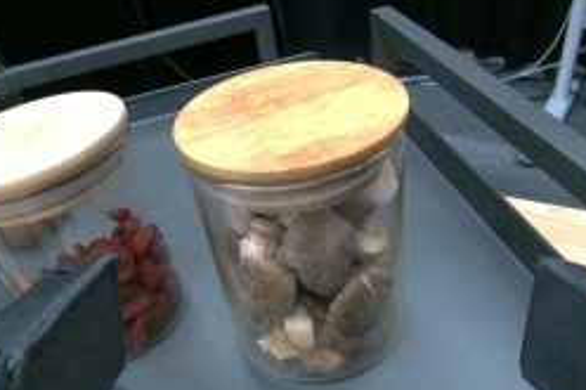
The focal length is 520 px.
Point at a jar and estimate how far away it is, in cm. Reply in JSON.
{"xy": [287, 135], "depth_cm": 13.5}
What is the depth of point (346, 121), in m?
0.136
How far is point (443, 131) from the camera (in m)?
1.637
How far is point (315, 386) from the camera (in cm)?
17.8
